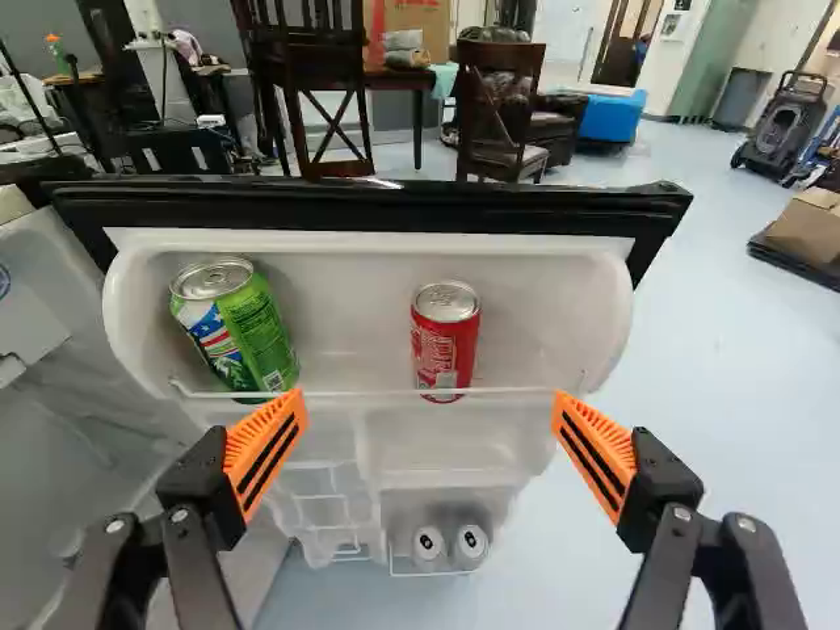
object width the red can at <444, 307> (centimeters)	5.0
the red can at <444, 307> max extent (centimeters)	9.0
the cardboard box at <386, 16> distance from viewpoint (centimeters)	171.9
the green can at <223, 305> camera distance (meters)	0.212
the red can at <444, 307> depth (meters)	0.239
